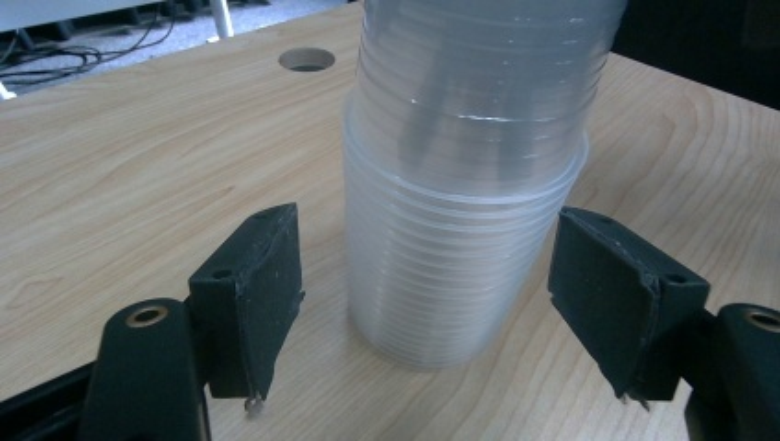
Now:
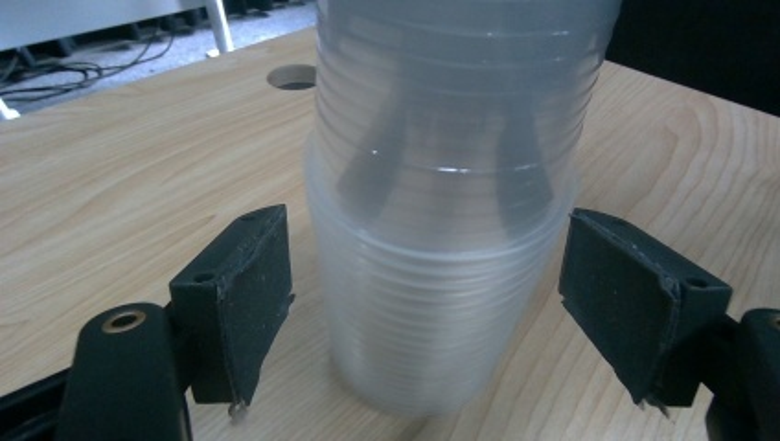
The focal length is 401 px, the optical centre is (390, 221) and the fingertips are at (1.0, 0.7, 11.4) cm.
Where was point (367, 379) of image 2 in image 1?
[384, 330]
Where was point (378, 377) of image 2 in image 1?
[395, 327]
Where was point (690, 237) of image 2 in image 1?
[684, 216]
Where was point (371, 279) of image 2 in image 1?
[399, 222]
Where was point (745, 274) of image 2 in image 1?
[734, 251]
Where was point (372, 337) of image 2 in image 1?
[394, 282]
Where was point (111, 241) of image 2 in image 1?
[135, 208]
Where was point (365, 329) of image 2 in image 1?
[388, 275]
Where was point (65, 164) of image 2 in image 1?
[86, 136]
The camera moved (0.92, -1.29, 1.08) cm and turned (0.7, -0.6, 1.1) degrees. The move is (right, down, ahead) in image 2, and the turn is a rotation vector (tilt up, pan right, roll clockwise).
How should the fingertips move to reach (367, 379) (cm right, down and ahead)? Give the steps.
Same point in image 1: (384, 330)
Lens distortion: small
Corrected for the turn = (384, 330) rotated by (-0.7, 0.6, -1.1) degrees = (390, 335)
Disparity in y = 335 - 379 = -44 px
Pixels from centre = 335 - 221 = 114 px
Depth = (focal length · move down - pixels from centre · move ahead) / disparity = (401 · (-1.29) - 114 · 1.08) / (-44) = (-517.29 - 123.12) / (-44) = -640.41 / (-44) = 14.6 cm
Right of the camera = (x - centre x) · depth / focal length = (367 - 390) · 14.6 / 401 = -0.8 cm
Down from the camera = (y - centre y) · depth / focal length = (379 - 221) · 14.6 / 401 = 5.8 cm
Offset = (right, down, depth) - fingertips = (-0.8, 5.8, 14.6) - (1.0, 0.7, 11.4) = (-1.8, 5.1, 3.2) cm
If I closed now, would that point be between the fingertips? no
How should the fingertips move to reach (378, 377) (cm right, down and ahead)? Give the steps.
Same point in image 1: (395, 327)
Lens distortion: small
Corrected for the turn = (395, 327) rotated by (-0.7, 0.6, -1.1) degrees = (401, 332)
Disparity in y = 332 - 377 = -45 px
Pixels from centre = 332 - 221 = 111 px
Depth = (focal length · move down - pixels from centre · move ahead) / disparity = (401 · (-1.29) - 111 · 1.08) / (-45) = (-517.29 - 119.88) / (-45) = -637.17 / (-45) = 14.2 cm
Right of the camera = (x - centre x) · depth / focal length = (378 - 390) · 14.2 / 401 = -0.4 cm
Down from the camera = (y - centre y) · depth / focal length = (377 - 221) · 14.2 / 401 = 5.5 cm
Offset = (right, down, depth) - fingertips = (-0.4, 5.5, 14.2) - (1.0, 0.7, 11.4) = (-1.4, 4.8, 2.8) cm
If I closed now, would that point be between the fingertips? no
